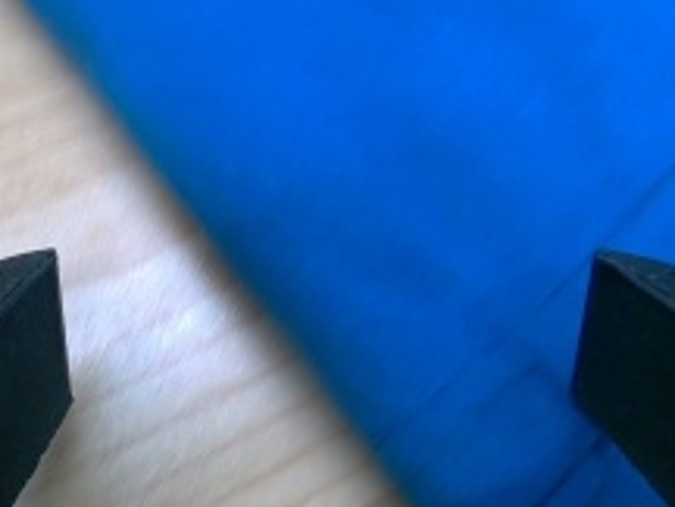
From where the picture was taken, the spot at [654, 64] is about 0.13 metres away.
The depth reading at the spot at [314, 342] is 0.10 metres.
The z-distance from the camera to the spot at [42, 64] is 0.13 metres.
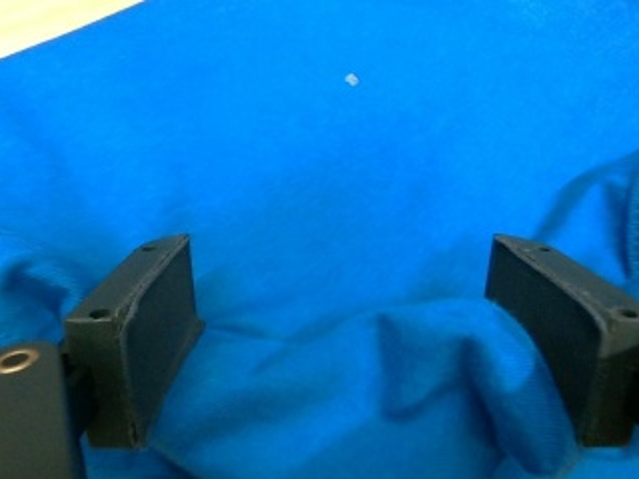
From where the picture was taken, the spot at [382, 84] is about 0.13 metres away.
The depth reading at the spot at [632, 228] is 0.12 metres.
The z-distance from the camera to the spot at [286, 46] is 0.13 metres.
